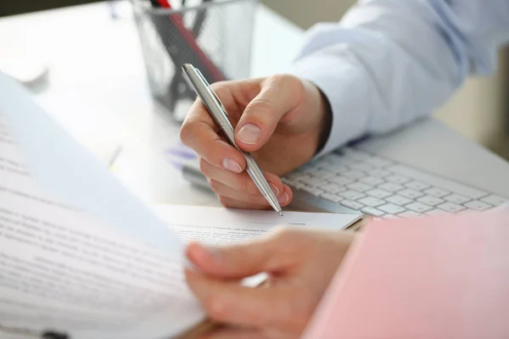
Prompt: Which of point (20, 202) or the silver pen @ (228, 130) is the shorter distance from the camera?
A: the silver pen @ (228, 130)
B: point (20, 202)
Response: B

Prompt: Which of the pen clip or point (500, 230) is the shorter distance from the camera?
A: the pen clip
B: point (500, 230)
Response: B

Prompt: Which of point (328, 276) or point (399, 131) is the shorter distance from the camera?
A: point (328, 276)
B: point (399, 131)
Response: A

